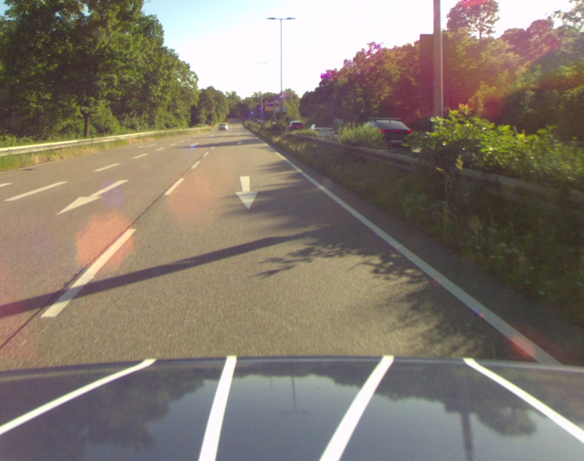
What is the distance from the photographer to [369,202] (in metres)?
9.06

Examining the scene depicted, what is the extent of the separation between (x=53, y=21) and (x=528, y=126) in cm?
2816

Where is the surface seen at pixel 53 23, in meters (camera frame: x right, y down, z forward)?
(-13.81, -11.72, 23.40)

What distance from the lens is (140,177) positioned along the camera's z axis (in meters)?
14.1

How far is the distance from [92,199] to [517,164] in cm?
831

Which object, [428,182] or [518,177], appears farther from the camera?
[428,182]

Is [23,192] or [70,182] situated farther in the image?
[70,182]

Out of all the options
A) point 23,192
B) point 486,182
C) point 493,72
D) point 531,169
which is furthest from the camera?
point 493,72

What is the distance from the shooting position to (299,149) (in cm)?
1974

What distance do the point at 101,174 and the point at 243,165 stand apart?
514cm

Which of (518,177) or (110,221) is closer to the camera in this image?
(518,177)

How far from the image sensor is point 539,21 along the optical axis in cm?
7108

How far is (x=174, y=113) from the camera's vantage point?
7001 cm

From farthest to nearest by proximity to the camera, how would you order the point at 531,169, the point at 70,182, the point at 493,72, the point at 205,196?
the point at 493,72
the point at 70,182
the point at 205,196
the point at 531,169

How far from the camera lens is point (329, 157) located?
1605cm

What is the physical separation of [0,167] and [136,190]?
23.8ft

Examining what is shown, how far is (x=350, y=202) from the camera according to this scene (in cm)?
949

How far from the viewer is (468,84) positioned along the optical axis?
39935mm

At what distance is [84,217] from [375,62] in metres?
68.4

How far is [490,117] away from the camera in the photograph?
31.3m

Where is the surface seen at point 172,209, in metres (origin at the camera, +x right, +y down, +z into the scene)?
(-2.36, -0.40, 8.91)

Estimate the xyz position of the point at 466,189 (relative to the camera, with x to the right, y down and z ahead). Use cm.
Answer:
(257, -68, 738)

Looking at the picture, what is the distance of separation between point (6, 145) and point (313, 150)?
12.0 metres
